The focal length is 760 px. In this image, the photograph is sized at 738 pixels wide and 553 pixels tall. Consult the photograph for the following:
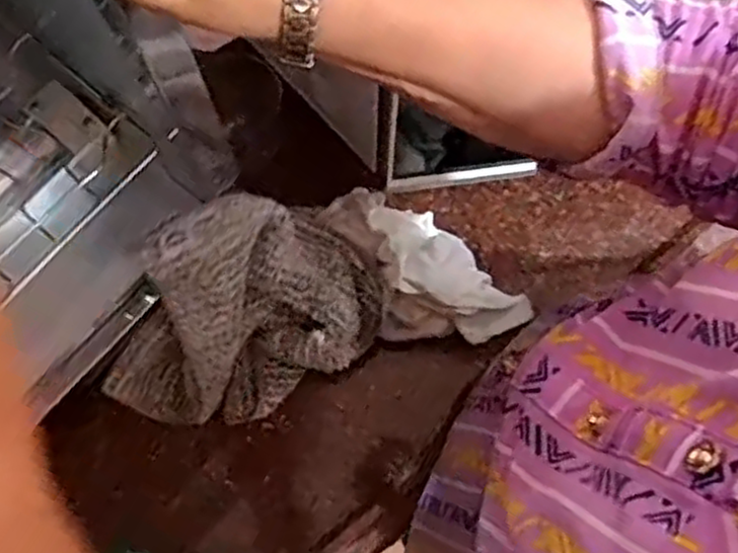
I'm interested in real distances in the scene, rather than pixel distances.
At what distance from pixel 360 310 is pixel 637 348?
0.221 meters

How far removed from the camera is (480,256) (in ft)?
1.921

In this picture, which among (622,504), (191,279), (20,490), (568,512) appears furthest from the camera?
(191,279)

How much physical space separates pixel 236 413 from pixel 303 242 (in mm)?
135

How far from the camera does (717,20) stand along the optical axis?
298 millimetres

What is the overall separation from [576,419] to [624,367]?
1.27 inches

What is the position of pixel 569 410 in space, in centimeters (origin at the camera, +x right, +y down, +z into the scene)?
(8.9, 6.0, 33.5)

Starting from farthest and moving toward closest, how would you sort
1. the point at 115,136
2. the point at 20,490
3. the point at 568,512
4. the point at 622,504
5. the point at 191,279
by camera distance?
the point at 115,136 → the point at 191,279 → the point at 568,512 → the point at 622,504 → the point at 20,490

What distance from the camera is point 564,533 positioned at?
0.288 metres

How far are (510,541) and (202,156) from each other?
0.365 meters

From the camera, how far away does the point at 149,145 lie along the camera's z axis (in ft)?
1.798

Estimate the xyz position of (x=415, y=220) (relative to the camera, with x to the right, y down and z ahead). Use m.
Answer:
(0.034, -0.042, 0.559)

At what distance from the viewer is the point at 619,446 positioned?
0.286 metres

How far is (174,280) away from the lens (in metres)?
0.485

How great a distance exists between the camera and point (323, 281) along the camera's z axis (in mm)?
507

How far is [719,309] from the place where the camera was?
0.285 metres

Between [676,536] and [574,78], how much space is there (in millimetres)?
174

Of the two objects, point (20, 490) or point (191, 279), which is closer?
point (20, 490)

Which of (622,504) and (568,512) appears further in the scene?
(568,512)

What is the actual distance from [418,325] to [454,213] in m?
0.104

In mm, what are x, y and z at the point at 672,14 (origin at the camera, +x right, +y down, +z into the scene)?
(123, -106, 302)

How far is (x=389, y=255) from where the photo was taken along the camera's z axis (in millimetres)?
511

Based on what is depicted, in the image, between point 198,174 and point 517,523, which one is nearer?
point 517,523
